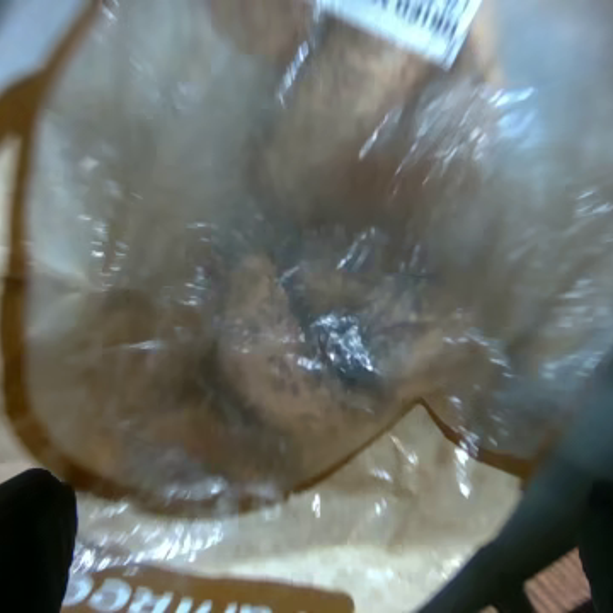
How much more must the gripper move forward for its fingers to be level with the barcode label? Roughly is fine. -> 33 millimeters from the fingertips.
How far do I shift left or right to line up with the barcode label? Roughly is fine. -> Roughly 18 millimeters right for the barcode label.
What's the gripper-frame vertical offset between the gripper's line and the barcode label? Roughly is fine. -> Estimate: 74 millimeters up.
